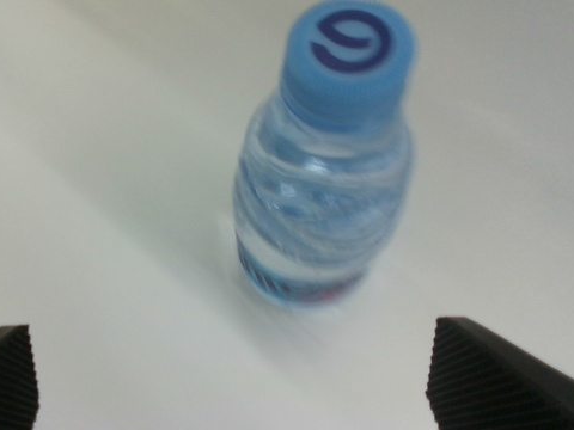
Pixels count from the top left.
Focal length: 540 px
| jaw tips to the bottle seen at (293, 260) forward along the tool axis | 4.2 in. |
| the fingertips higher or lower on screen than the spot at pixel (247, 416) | Higher. |
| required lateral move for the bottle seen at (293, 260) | Right. |
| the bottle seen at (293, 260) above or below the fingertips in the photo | Above. |
